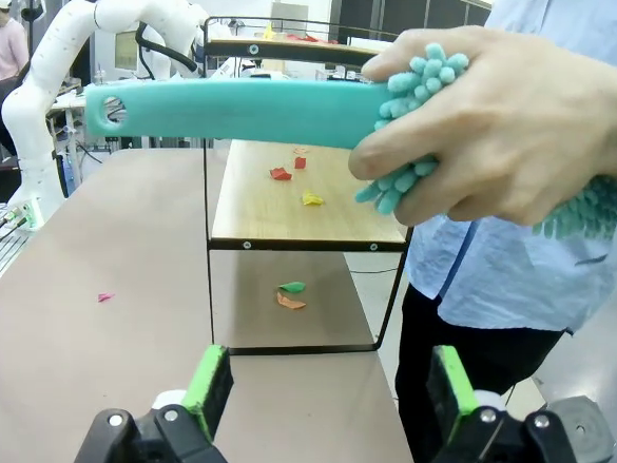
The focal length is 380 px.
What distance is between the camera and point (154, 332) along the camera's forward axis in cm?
45.1

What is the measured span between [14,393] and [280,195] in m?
0.411

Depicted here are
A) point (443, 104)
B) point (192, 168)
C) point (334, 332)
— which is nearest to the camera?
point (443, 104)

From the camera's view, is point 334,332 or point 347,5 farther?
point 347,5

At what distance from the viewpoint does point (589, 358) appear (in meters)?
1.336

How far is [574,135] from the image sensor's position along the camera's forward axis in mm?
137

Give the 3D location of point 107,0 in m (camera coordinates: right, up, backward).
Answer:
(-0.469, 0.544, -0.686)

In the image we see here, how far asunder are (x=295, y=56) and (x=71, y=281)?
480mm

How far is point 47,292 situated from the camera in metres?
0.482

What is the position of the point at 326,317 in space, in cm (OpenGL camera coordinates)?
(2.5, -11.9, -51.5)

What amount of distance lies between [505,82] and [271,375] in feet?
1.249

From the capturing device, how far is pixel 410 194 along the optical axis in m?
0.166

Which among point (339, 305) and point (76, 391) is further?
point (339, 305)

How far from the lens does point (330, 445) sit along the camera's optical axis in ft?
1.111

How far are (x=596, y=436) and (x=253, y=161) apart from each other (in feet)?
3.514

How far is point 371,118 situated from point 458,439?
0.138 m

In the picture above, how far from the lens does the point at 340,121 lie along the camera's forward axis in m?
0.174

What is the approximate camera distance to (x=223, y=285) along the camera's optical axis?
0.555m

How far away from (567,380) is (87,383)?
1.658 metres

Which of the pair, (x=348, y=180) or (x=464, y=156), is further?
(x=348, y=180)

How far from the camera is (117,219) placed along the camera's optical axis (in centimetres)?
69.1

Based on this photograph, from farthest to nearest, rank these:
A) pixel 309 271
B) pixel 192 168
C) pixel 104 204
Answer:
pixel 192 168
pixel 104 204
pixel 309 271

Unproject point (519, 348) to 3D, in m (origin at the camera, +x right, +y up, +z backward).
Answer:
(0.325, -0.179, -0.504)
